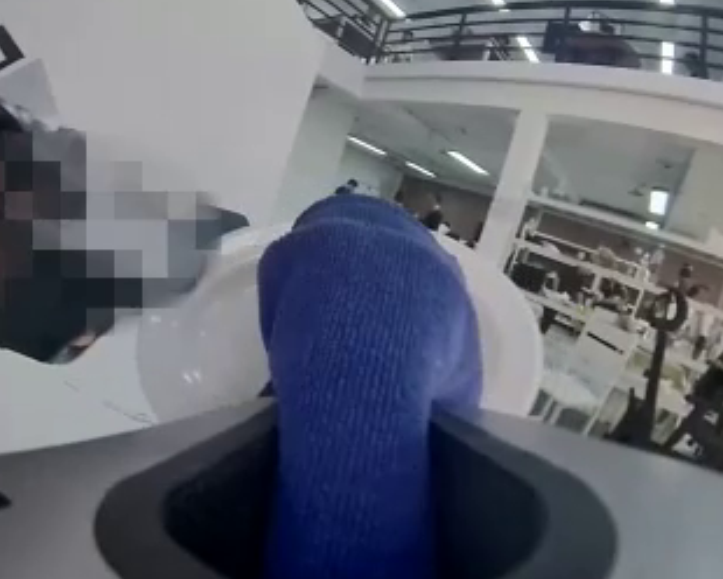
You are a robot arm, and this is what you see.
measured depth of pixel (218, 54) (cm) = 168
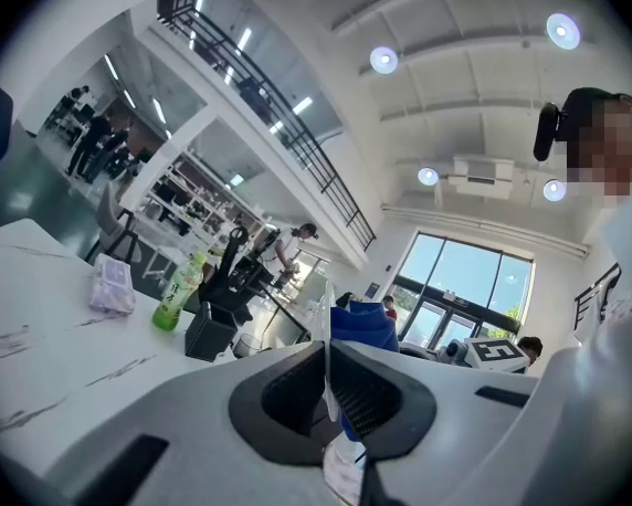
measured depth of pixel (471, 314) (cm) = 293
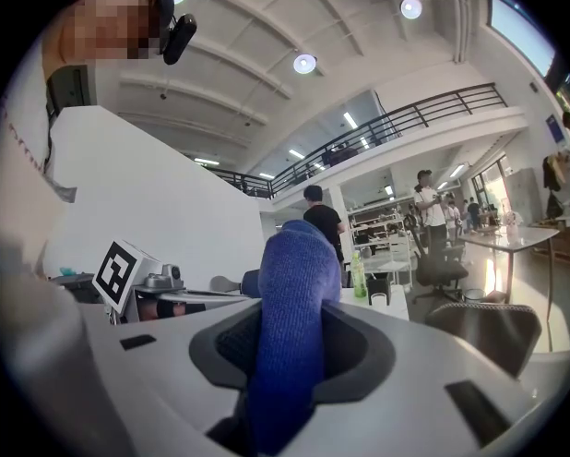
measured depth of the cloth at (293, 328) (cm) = 8
